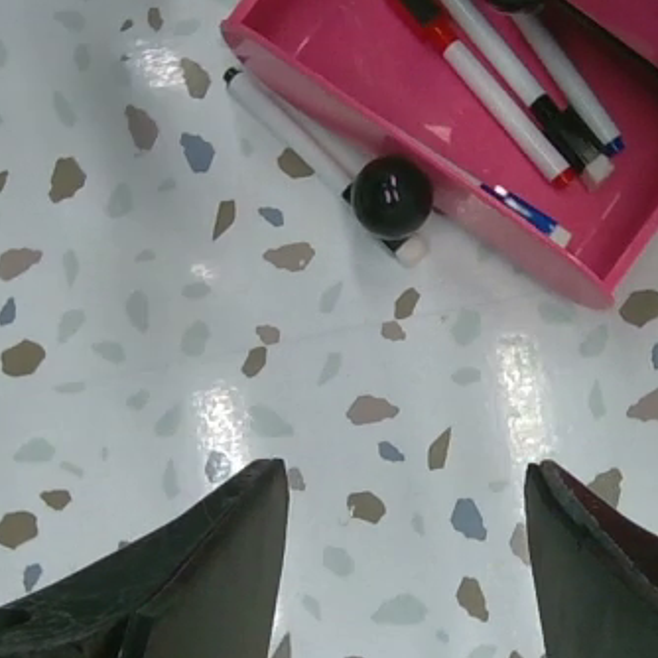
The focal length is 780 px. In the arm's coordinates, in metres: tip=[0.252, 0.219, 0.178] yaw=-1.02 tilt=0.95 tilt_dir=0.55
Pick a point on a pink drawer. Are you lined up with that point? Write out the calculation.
Pink drawer: pixel (312, 28)
Spot straight below the gripper: (406, 460)
Offset right in the image ~ -0.038 m
Offset up in the image ~ 0.175 m
Image right, in the arm's axes = (cos(yaw), sin(yaw)) = (cos(-1.02), sin(-1.02)) = (0.523, -0.852)
Image up, in the arm's axes = (-sin(yaw), cos(yaw)) = (0.852, 0.523)
Move = offset right * image right + offset up * image up = -0.038 * (0.523, -0.852) + 0.175 * (0.852, 0.523) = (0.129, 0.124) m
Target = tip + move = (0.252, 0.219) + (0.129, 0.124) = (0.381, 0.343) m
Distance to move = sqrt(0.129**2 + 0.124**2) = 0.179 m
Lined up (within 0.02 m)? 0.179 >= 0.02, so no
